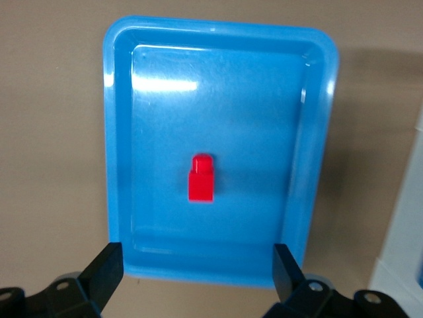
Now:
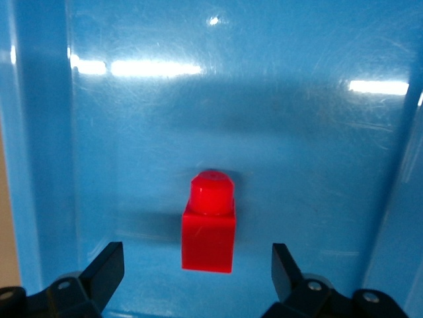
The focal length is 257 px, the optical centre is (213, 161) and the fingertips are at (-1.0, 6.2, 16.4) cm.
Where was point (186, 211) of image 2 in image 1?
[190, 172]
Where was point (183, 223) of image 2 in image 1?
[188, 178]
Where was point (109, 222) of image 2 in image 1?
[149, 184]
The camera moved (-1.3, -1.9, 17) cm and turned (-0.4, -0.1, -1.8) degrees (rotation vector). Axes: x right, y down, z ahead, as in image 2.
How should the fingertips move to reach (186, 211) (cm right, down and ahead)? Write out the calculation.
Same point in image 1: (190, 172)
Lens distortion: small
Without the rotation = (190, 172) rotated by (0.4, 0.1, 1.8) degrees = (190, 169)
Disparity in y = 169 − 211 = -42 px
Pixels from centre = 169 − 161 = 8 px
Depth = (focal length × move down − pixels from centre × move ahead) / disparity = (257 × (-1.9) − 8 × 17) / (-42) = (-488.3 − 136) / (-42) = -624.3 / (-42) = 14.9 cm
Right of the camera = (x − centre x) × depth / focal length = (186 − 213) × 14.9 / 257 = -1.6 cm
Down from the camera = (y − centre y) × depth / focal length = (211 − 161) × 14.9 / 257 = 2.9 cm
From the fingertips = (right, down, depth) − fingertips = (-1.6, 2.9, 14.9) − (-1.0, 6.2, 16.4) = (-0.6, -3.3, -1.5) cm
Between the fingers? no
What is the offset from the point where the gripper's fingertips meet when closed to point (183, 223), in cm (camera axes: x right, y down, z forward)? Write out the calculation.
Same point in image 1: (188, 178)
Lens distortion: small
Without the rotation = (188, 178) rotated by (0.4, 0.1, 1.8) degrees = (188, 175)
Disparity in y = 175 − 223 = -48 px
Pixels from centre = 175 − 161 = 14 px
Depth = (focal length × move down − pixels from centre × move ahead) / disparity = (257 × (-1.9) − 14 × 17) / (-48) = (-488.3 − 238) / (-48) = -726.3 / (-48) = 15.1 cm
Right of the camera = (x − centre x) × depth / focal length = (183 − 213) × 15.1 / 257 = -1.8 cm
Down from the camera = (y − centre y) × depth / focal length = (223 − 161) × 15.1 / 257 = 3.6 cm
From the fingertips = (right, down, depth) − fingertips = (-1.8, 3.6, 15.1) − (-1.0, 6.2, 16.4) = (-0.8, -2.6, -1.3) cm
Between the fingers? no
